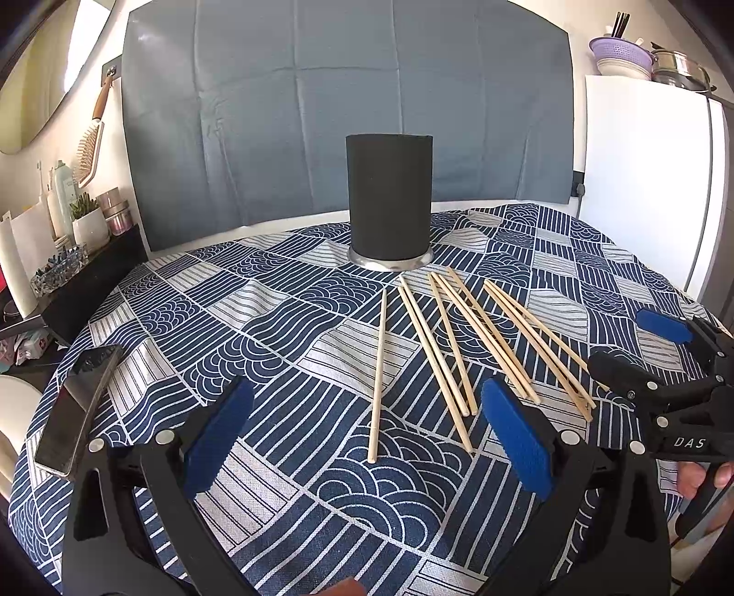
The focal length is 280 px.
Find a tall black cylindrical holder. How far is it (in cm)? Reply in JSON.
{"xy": [391, 168], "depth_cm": 28.8}
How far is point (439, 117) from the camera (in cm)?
50.7
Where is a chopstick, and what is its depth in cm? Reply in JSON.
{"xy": [383, 309], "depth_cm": 27.0}
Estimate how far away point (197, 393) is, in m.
0.186
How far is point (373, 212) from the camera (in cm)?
32.0
